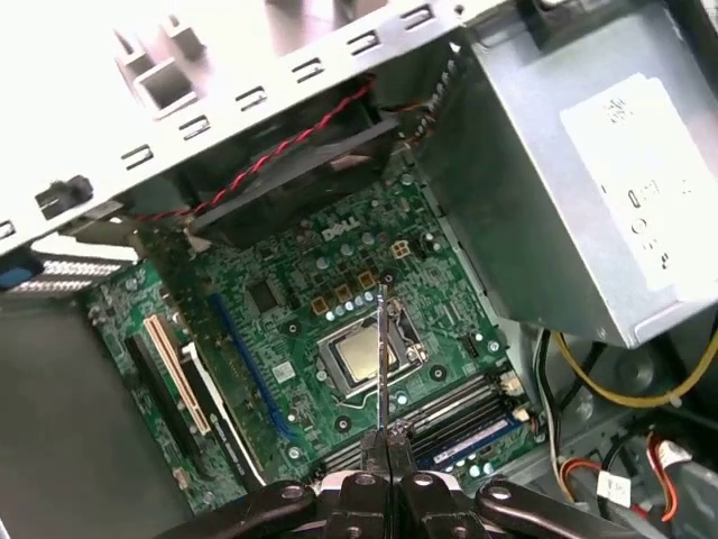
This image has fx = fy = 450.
(1) does point [278, 419] exceed 700 mm in distance from the camera
True or false?
Solution: False.
(2) Checking: how far is the white printed label at [640, 170] from my camera right now? No need to be exact.
Solution: The depth at the white printed label at [640, 170] is 173 mm.
(3) Compute the norm of the vector from point [277, 32] to the white printed label at [640, 170]. No need to be exact.
Solution: distance from point [277, 32] to the white printed label at [640, 170] is roughly 261 mm
(4) Work out how far the power supply at [583, 191] is from the camera's viewpoint. No need to be exact.
Solution: From where the picture was taken, the power supply at [583, 191] is about 173 mm away.
(5) Point [178, 94] and point [424, 102]: which of them is farther from the lens?
Solution: Looking at point [178, 94] and point [424, 102], the one further back is point [178, 94].
